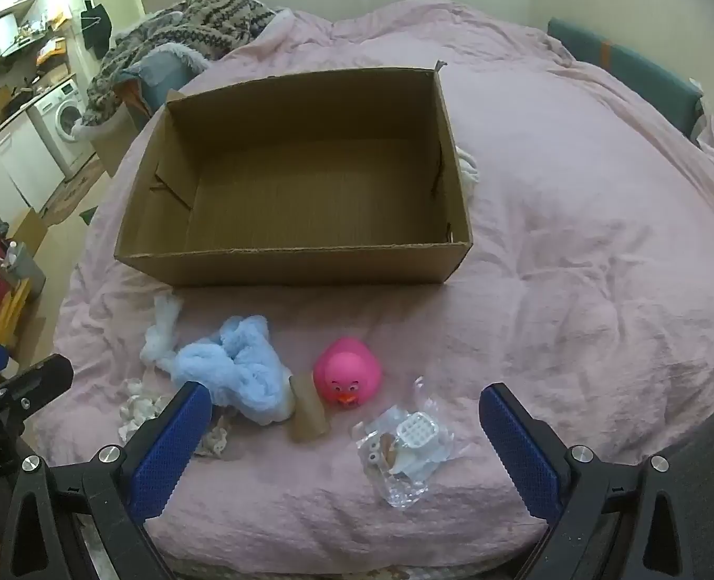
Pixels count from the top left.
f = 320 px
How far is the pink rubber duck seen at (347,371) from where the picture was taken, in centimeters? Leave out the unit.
20
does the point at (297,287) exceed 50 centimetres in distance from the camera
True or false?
False
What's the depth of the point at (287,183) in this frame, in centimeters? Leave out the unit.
34
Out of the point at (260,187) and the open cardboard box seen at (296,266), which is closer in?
open cardboard box seen at (296,266)
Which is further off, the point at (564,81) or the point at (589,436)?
point at (564,81)
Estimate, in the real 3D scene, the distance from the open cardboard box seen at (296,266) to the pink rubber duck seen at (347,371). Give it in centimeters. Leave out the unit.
9
